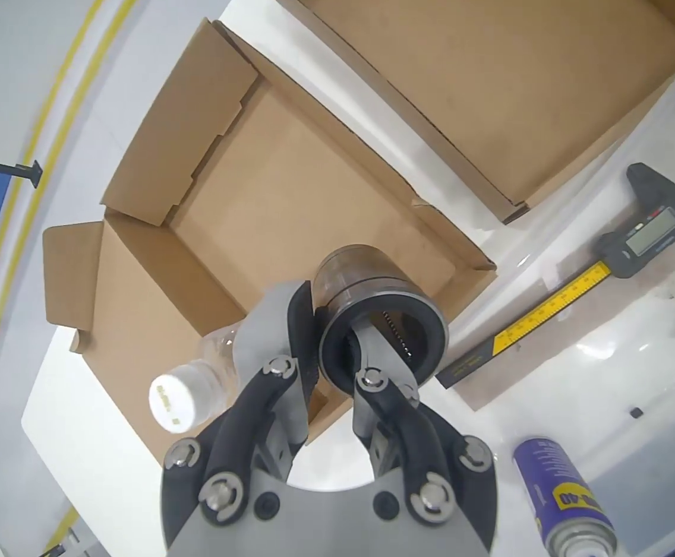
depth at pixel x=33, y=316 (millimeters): 1773
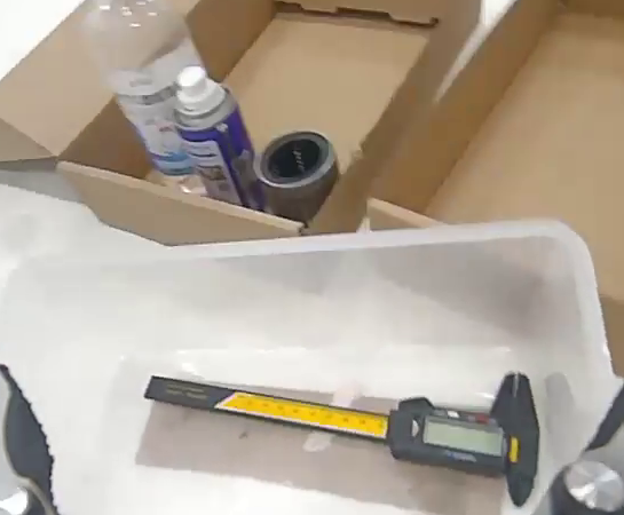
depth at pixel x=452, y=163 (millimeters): 414
